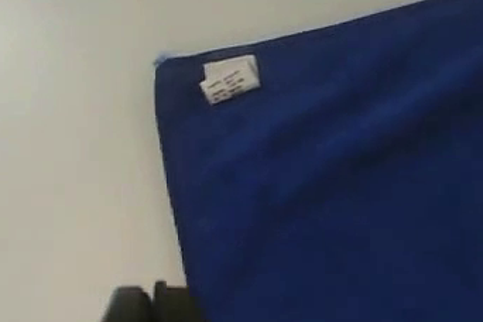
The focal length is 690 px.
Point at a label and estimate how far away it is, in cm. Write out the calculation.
Location: (229, 81)
Edges: (199, 84), (259, 73)
Size in the image = √((259 - 199)² + (84 - 73)²) = 61 px
Actual size ≈ 2.9 cm
Distance from the camera = focal length · actual size / size in the image = 690 · 2.9 / 61 = 32.8 cm
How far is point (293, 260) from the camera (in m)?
0.31
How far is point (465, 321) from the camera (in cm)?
29.0
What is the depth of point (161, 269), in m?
0.33
